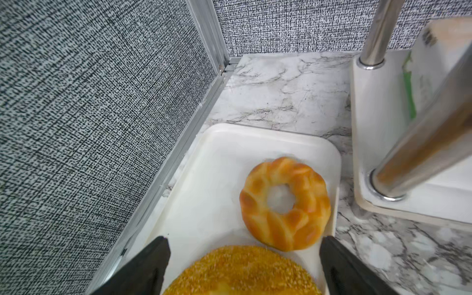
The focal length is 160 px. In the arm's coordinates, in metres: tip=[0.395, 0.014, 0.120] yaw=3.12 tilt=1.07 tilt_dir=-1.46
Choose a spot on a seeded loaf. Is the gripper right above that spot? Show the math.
Seeded loaf: pixel (239, 271)
Spot straight below the gripper: (259, 253)
Offset right in the image: about -0.016 m
Offset up in the image: about -0.014 m
Image right, in the arm's axes = (cos(yaw), sin(yaw)) = (cos(3.12), sin(3.12)) = (-1.000, 0.022)
Image up, in the arm's axes = (-sin(yaw), cos(yaw)) = (-0.022, -1.000)
Move = offset right * image right + offset up * image up = -0.016 * (-1.000, 0.022) + (-0.014) * (-0.022, -1.000) = (0.016, 0.014) m
Target = tip + move = (0.395, 0.014) + (0.016, 0.014) = (0.411, 0.028) m
Length of the move = sqrt(0.016^2 + 0.014^2) = 0.021 m
Lined up (within 0.02 m)? 0.021 >= 0.02, so no
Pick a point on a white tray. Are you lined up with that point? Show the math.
White tray: pixel (204, 179)
Spot straight below the gripper: (259, 253)
Offset right in the image: about -0.084 m
Offset up in the image: about 0.096 m
Image right, in the arm's axes = (cos(yaw), sin(yaw)) = (cos(3.12), sin(3.12)) = (-1.000, 0.022)
Image up, in the arm's axes = (-sin(yaw), cos(yaw)) = (-0.022, -1.000)
Move = offset right * image right + offset up * image up = -0.084 * (-1.000, 0.022) + 0.096 * (-0.022, -1.000) = (0.082, -0.098) m
Target = tip + move = (0.395, 0.014) + (0.082, -0.098) = (0.477, -0.084) m
Length of the move = sqrt(0.082^2 + (-0.098)^2) = 0.128 m
Lined up (within 0.02 m)? 0.128 >= 0.02, so no
